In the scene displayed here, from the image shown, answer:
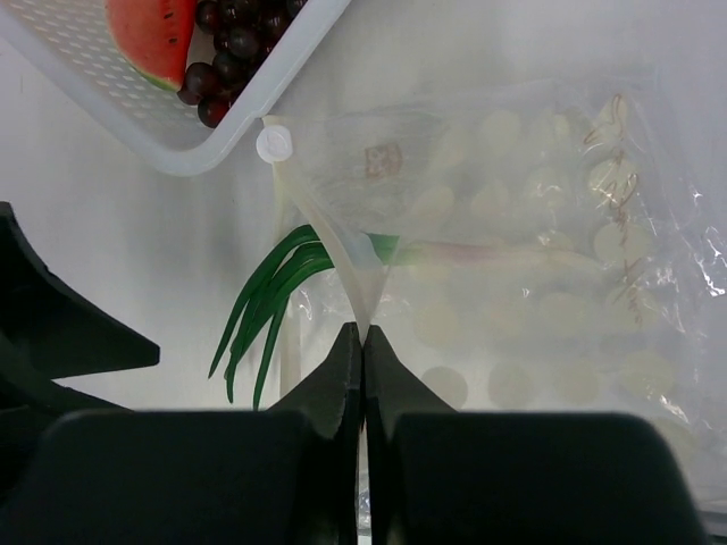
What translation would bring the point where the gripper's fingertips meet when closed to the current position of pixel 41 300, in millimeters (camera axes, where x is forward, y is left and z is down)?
(80, 169, -7)

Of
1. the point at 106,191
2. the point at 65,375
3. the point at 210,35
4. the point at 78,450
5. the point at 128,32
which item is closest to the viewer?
the point at 78,450

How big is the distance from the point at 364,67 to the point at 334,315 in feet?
0.588

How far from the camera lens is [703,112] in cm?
27.6

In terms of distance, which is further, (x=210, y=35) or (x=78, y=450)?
(x=210, y=35)

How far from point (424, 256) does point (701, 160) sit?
186 millimetres

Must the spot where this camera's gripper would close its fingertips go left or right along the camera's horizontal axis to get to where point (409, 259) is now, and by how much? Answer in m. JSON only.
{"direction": "right", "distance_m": 0.031}

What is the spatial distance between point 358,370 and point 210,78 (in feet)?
0.826

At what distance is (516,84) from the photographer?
295 mm

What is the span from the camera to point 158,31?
27.5 cm

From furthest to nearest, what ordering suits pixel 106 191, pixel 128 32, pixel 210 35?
1. pixel 106 191
2. pixel 210 35
3. pixel 128 32

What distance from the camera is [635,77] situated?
0.922ft

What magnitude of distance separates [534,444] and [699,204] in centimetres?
32.7

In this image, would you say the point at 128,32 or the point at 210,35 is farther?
the point at 210,35

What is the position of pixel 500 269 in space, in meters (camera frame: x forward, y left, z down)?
(0.310, -0.092, -0.005)

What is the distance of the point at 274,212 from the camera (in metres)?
0.342

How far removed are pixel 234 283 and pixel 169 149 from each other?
13.6 centimetres

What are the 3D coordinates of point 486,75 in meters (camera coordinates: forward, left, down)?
(0.298, -0.080, -0.136)

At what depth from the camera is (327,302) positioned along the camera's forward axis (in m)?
0.331

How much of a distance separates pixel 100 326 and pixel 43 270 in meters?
0.042

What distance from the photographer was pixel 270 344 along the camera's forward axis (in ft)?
1.104

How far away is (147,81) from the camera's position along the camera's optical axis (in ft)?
0.952

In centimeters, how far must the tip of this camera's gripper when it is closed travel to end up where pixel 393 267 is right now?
17.1

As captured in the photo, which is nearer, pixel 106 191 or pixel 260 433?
pixel 260 433

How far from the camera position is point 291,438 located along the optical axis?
0.116 feet

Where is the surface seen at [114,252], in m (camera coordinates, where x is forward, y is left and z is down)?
(0.376, 0.216, -0.021)

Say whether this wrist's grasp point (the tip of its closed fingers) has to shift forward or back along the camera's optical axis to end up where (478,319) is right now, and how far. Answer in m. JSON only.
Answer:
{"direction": "forward", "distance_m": 0.168}
